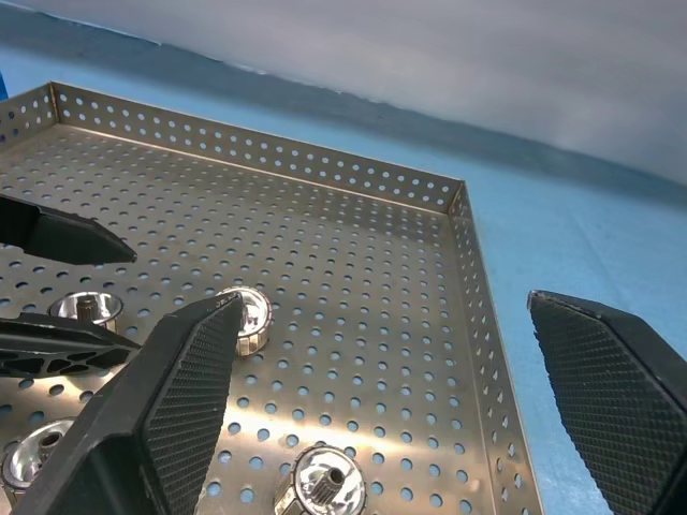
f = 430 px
If I drew a straight line from the spot at pixel (582,406) to the spot at pixel (393,70), how long would it be? In m, please.
0.626 meters

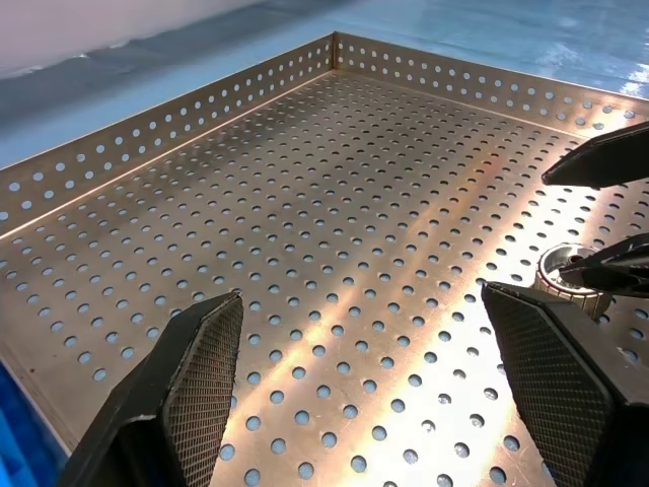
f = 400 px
If I drew a straight line from the spot at pixel (338,220) to the spot at pixel (210,238), how long would it be? In m, please.
0.086 meters

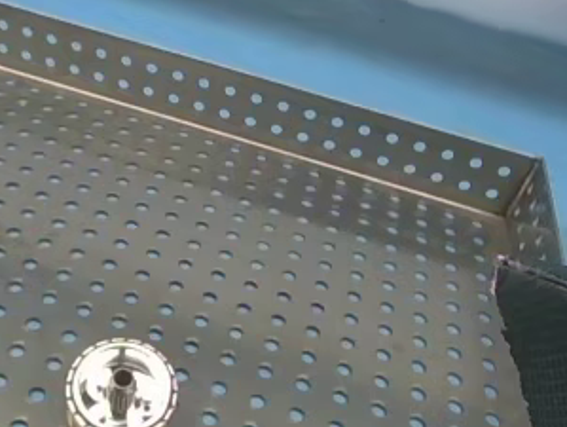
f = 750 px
If I drew a straight line from the spot at pixel (232,27) to the spot at pixel (437,279), how long would it be? In m, please.
0.255 meters

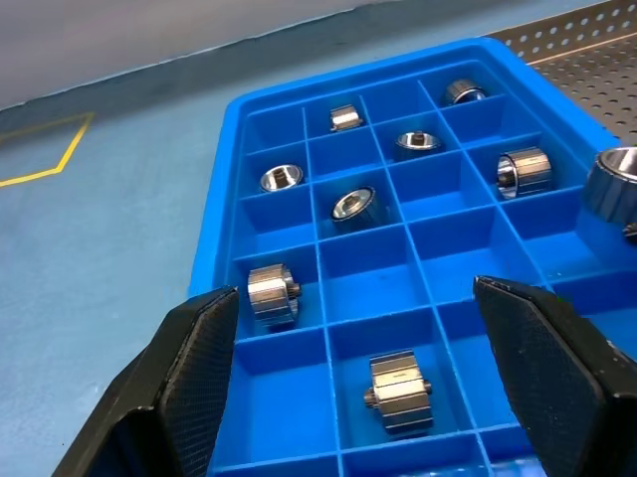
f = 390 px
If I drew a straight line from the spot at pixel (416,331) to the spot at pixel (165,302), how long would it be? In m, please.
0.167 meters

